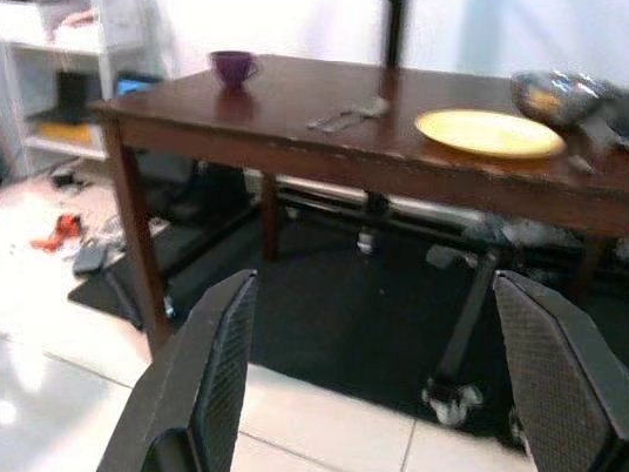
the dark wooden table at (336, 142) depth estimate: 26.0 inches
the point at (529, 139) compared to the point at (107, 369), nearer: the point at (529, 139)
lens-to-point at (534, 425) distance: 3.5 inches
